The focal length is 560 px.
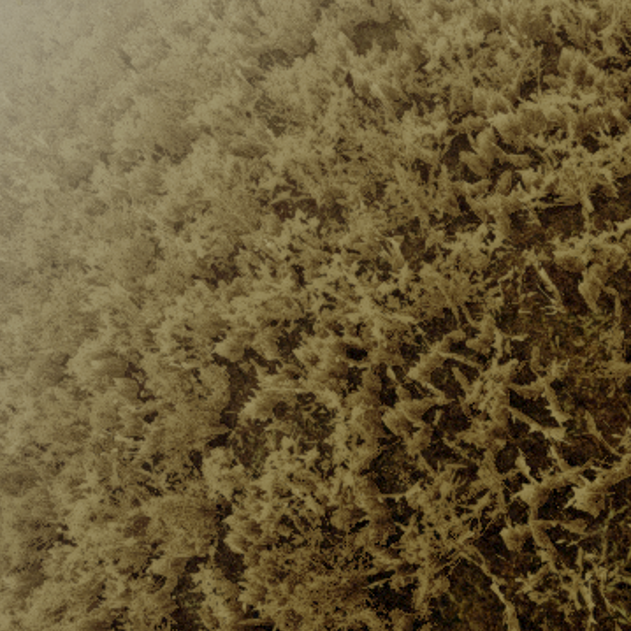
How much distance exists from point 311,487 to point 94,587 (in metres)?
2.25

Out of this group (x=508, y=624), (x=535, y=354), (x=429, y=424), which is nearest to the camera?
(x=508, y=624)

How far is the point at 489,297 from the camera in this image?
3837mm

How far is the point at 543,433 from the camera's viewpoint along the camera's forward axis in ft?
10.9

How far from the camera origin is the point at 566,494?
3481 mm

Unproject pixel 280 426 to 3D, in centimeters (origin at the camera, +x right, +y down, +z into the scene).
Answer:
(-29, 80, 443)

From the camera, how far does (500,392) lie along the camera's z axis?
3321 millimetres

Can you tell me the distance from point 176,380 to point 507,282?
284cm

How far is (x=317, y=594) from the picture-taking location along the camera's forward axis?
351 centimetres

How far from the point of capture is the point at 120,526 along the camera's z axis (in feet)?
14.9

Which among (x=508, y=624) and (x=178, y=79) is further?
(x=178, y=79)

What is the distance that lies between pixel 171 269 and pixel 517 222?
3.26 m

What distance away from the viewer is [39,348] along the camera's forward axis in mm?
6090

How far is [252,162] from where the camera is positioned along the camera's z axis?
539cm

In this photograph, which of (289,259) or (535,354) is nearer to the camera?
(535,354)

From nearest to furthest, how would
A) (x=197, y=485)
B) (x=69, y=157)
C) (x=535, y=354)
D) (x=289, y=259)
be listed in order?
(x=535, y=354)
(x=197, y=485)
(x=289, y=259)
(x=69, y=157)

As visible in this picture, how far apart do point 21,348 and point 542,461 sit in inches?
210

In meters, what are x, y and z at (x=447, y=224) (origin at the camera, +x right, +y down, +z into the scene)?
(0.98, -0.71, 4.25)

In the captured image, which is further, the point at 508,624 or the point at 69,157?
the point at 69,157

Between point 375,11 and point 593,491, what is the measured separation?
431 cm

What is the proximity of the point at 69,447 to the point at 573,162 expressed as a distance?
462 cm

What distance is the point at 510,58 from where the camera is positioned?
13.3 ft

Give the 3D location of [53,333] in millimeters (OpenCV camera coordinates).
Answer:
(-2727, 157, 5726)
